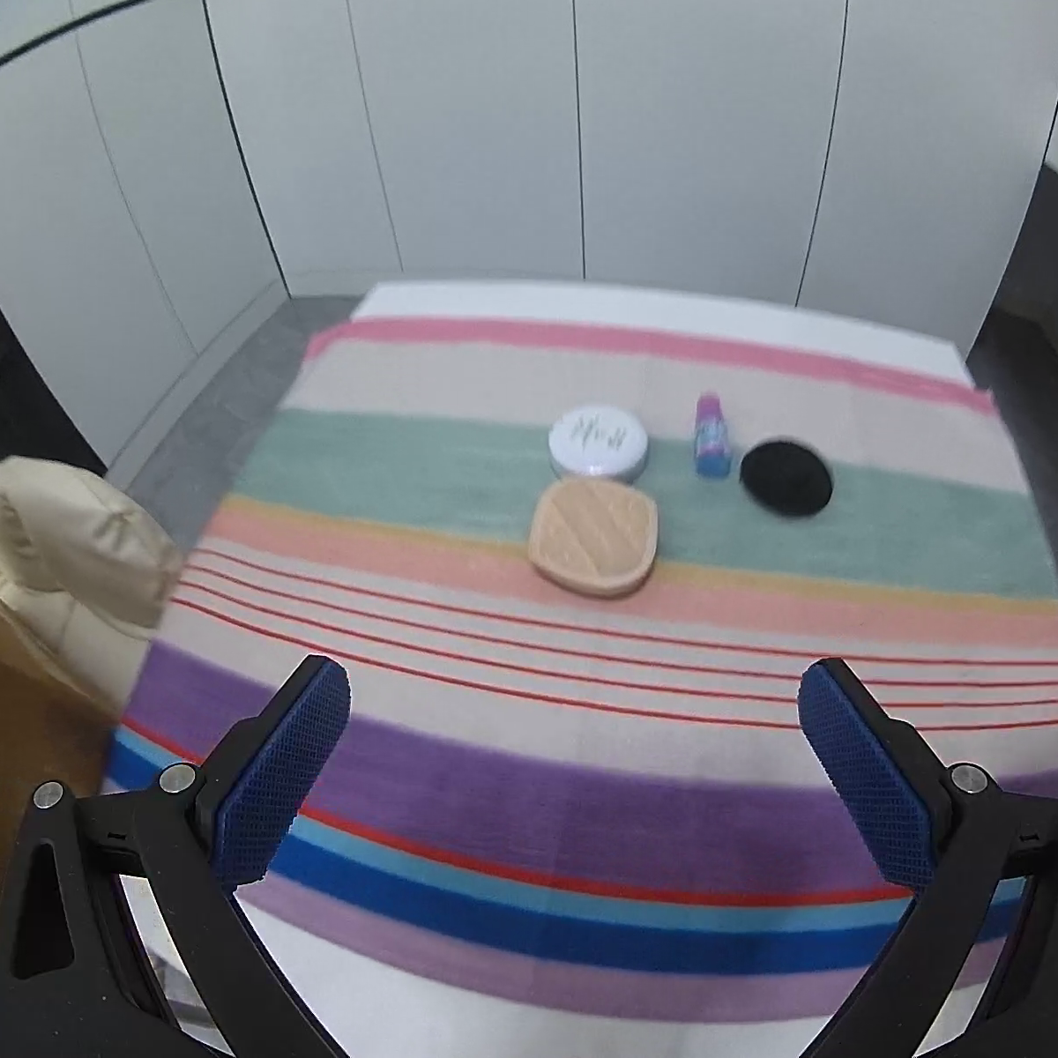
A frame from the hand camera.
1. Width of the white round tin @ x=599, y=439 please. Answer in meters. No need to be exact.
~0.06 m
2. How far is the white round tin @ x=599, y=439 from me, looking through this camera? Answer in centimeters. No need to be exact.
~30 cm
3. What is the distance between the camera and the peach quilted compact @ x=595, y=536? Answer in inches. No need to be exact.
~10 in
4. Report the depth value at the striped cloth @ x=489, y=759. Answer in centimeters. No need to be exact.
~22 cm
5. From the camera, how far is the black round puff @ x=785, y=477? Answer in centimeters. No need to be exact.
~29 cm
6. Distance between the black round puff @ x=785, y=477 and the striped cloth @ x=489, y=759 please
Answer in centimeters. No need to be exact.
~22 cm
